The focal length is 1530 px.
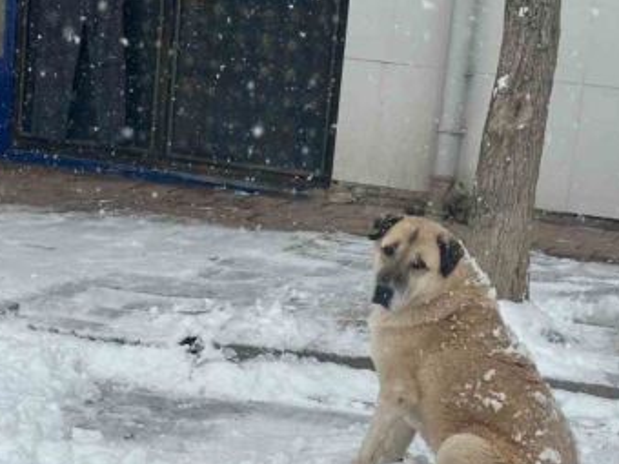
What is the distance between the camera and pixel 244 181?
12.8 meters

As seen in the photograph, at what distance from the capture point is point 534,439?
5.57m

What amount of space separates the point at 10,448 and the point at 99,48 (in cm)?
754

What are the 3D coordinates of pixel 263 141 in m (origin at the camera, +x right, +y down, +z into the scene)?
(-0.39, -0.76, 12.78)

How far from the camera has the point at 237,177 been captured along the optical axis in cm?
1286

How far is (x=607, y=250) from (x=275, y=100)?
3.17m

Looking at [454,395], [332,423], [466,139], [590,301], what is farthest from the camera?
[466,139]

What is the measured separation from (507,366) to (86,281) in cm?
401

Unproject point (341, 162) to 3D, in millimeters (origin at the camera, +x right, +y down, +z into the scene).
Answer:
(260, -565, 12473)

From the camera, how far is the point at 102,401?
7131 mm

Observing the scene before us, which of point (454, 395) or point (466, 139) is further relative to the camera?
point (466, 139)

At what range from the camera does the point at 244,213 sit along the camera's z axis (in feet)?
38.6

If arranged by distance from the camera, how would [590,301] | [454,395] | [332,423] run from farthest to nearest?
[590,301] → [332,423] → [454,395]

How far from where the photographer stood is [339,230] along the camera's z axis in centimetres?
1126

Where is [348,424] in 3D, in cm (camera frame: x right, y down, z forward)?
(18, 89, 707)

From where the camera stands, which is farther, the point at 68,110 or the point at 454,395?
the point at 68,110

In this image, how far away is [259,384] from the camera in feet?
24.8

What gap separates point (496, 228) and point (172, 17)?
5019 millimetres

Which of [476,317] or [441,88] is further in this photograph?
[441,88]

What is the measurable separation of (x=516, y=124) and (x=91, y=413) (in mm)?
3133

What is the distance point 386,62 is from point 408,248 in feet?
21.1

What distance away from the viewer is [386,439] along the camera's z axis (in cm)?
602

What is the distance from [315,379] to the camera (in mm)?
7692
